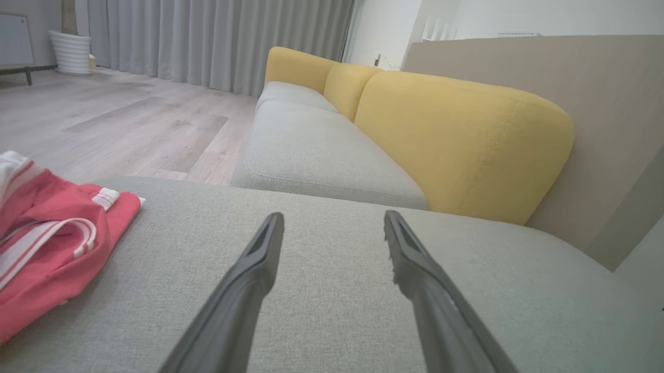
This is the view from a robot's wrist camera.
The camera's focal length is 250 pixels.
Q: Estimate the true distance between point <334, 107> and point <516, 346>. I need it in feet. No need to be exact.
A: 6
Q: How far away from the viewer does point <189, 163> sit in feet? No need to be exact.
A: 4
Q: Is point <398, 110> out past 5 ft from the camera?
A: Nope.
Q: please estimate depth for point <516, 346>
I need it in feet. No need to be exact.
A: 1
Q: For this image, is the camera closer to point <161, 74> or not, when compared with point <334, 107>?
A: Nope.
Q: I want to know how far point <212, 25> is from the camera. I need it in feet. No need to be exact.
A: 10
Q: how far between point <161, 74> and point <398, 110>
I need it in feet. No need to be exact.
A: 11
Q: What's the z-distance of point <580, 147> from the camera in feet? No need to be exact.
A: 2
